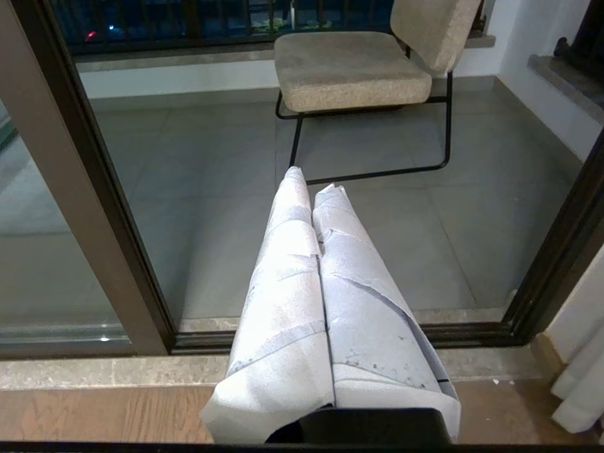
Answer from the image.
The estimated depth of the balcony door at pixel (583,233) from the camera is eighty-four centimetres.
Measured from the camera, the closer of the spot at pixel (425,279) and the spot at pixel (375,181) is the spot at pixel (425,279).
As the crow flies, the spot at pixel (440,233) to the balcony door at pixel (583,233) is sixty-five centimetres.
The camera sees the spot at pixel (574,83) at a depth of one hundred sixty-seven centimetres.
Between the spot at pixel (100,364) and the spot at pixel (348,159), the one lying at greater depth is the spot at pixel (348,159).
